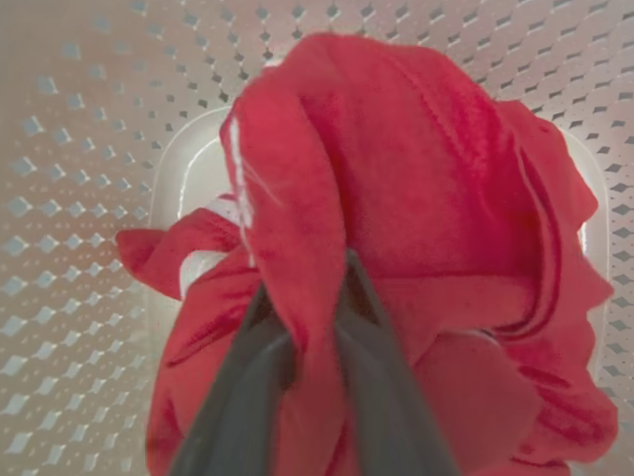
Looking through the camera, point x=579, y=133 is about 21.4cm away.
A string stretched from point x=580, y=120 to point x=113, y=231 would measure 22.3cm.
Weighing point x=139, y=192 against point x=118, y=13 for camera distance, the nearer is point x=118, y=13.
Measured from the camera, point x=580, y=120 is 20.3cm away.
